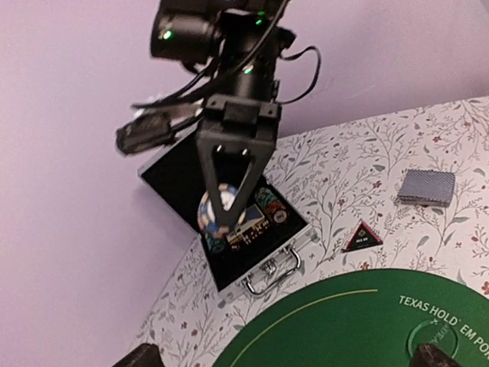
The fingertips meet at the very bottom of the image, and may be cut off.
Only counting the approach direction, the diamond-backed playing card at (x=431, y=188) is forward of the fingertip plane by 35.7 centimeters.
With respect to the gripper tips, the lateral displacement of the diamond-backed playing card at (x=431, y=188) is 22.8 centimeters right.
